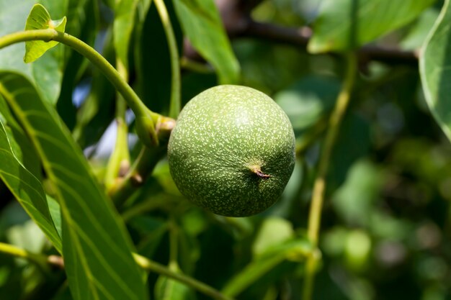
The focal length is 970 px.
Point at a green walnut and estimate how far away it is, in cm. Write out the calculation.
Location: (231, 151)
Edge pixels: (225, 85), (238, 216)
Apparent size = sqrt((238 - 225)^2 + (216 - 85)^2) = 132 px
Physical size ≈ 4.5 cm
Depth = focal length * physical size / apparent size = 970 * 4.5 / 132 = 33.1 cm
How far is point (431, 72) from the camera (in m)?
0.371
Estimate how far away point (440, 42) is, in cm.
37.2
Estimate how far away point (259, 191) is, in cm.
33.1
